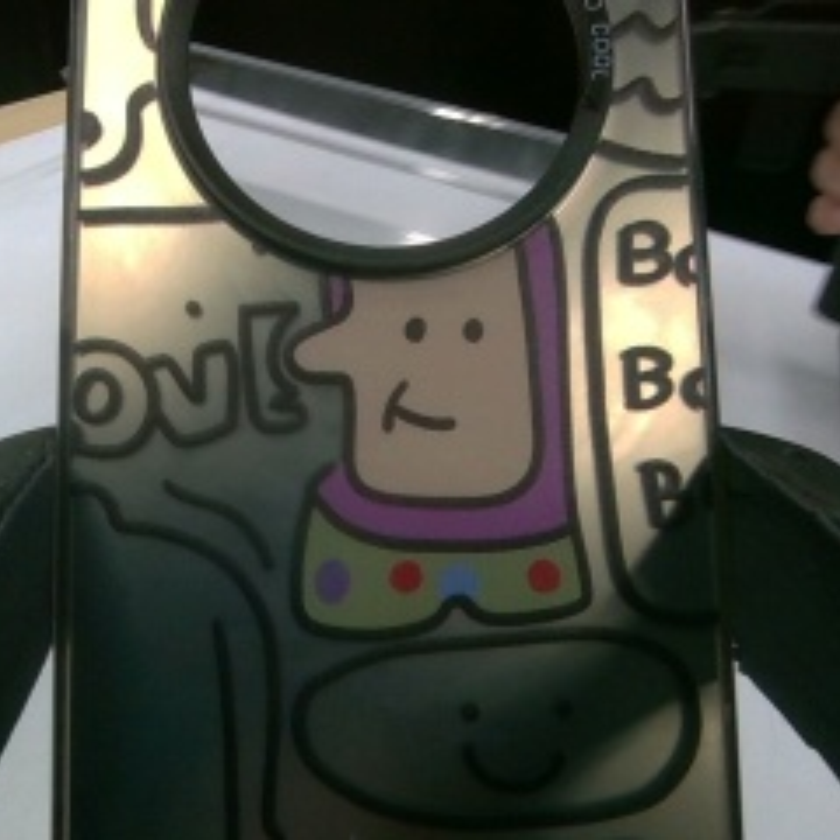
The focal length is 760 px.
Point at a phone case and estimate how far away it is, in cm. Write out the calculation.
Position in the image: (393, 645)
Opposite edges: (68, 420), (708, 420)
Size in pixels = 708 - 68 = 640 px
Actual size: about 6.8 cm
Distance = focal length * actual size / size in pixels = 760 * 6.8 / 640 = 8.1 cm
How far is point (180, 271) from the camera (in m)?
0.081
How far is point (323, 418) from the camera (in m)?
0.079
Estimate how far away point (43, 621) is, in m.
0.083
